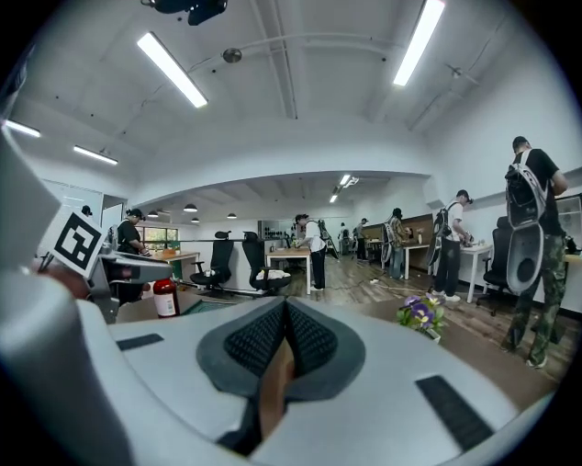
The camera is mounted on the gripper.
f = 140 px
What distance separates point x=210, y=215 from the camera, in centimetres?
600.7
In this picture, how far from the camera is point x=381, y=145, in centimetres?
212.8
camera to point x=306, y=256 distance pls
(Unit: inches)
93.8
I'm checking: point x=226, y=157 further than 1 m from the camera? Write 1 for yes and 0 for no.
1
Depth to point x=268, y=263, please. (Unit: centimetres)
248.2
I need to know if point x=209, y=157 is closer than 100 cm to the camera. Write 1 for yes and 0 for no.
0
